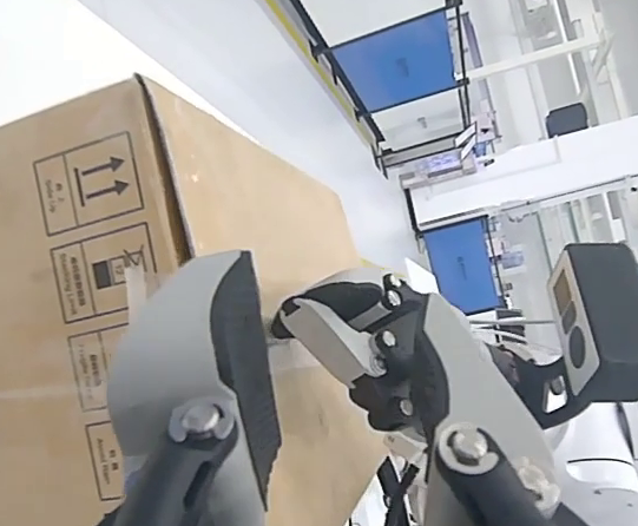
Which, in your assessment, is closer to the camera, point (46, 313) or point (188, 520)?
point (188, 520)

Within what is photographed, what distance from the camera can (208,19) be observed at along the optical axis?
7.873 ft

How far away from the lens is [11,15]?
406 mm

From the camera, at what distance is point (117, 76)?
0.51m

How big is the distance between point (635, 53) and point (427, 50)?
95.32 inches

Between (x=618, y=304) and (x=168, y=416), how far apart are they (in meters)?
0.21

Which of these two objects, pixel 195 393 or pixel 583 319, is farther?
pixel 583 319

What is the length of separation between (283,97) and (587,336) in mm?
3056

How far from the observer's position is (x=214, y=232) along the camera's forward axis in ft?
0.82

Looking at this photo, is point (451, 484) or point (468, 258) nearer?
point (451, 484)

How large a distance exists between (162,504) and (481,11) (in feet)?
19.08

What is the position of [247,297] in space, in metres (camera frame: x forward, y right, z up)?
(0.120, -0.015, -0.007)

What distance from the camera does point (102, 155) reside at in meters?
0.24

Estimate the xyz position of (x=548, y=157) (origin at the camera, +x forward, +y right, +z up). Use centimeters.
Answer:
(483.3, 197.6, 90.5)

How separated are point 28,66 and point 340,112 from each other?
13.614ft

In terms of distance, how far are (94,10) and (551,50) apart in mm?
4800

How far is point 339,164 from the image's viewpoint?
397.9cm

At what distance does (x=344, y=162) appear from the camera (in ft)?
13.78

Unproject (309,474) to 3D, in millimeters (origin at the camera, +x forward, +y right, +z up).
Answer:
(285, -5, -110)

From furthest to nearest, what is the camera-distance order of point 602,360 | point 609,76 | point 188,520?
point 609,76 → point 602,360 → point 188,520

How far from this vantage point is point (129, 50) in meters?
0.54

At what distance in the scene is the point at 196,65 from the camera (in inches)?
86.22

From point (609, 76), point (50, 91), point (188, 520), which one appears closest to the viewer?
point (188, 520)
